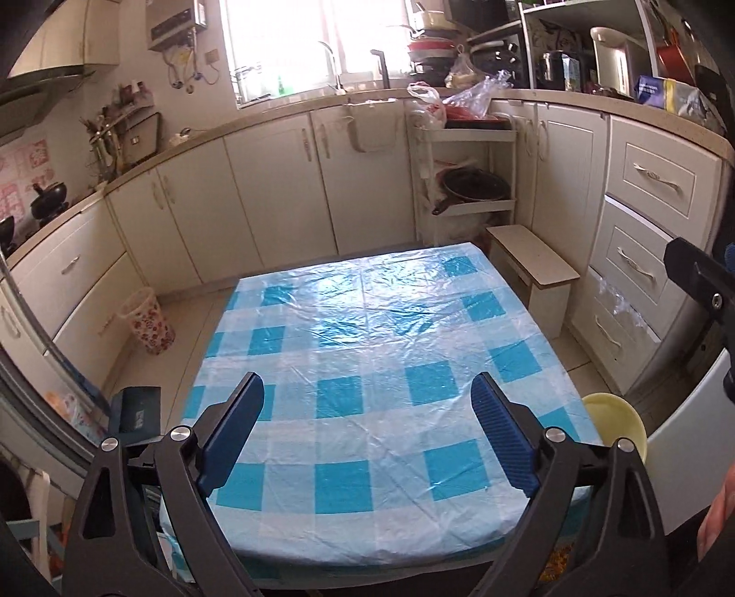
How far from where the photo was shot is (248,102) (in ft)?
4.132

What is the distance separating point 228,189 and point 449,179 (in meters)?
0.931

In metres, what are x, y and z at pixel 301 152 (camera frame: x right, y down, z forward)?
(-0.255, -0.583, 1.005)

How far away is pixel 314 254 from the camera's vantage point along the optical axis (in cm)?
129.1

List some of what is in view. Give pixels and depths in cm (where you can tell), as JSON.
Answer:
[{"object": "yellow bin", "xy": [616, 423]}, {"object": "checked table", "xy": [368, 368], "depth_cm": 35.1}]

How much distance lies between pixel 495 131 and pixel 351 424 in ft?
3.234

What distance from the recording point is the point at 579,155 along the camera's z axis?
1.820 feet

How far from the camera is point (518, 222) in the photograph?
0.999 metres

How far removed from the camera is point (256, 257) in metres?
1.274

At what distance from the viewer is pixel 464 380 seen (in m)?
0.312

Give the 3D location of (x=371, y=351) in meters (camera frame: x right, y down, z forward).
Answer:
(0.008, 0.070, 0.374)

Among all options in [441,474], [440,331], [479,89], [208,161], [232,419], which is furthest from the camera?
[208,161]

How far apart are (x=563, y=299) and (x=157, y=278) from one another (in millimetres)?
1840

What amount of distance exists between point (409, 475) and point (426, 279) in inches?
12.77

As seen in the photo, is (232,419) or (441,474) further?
(441,474)

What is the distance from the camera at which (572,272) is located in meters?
0.695

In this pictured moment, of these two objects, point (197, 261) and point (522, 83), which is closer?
point (522, 83)

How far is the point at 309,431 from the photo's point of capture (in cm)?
28.7
